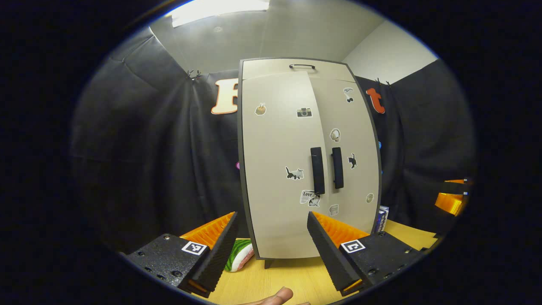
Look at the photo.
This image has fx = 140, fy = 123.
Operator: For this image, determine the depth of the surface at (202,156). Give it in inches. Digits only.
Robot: 29.3
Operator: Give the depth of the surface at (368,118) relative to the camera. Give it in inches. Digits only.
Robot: 17.2
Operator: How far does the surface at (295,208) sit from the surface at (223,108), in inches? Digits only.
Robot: 28.5
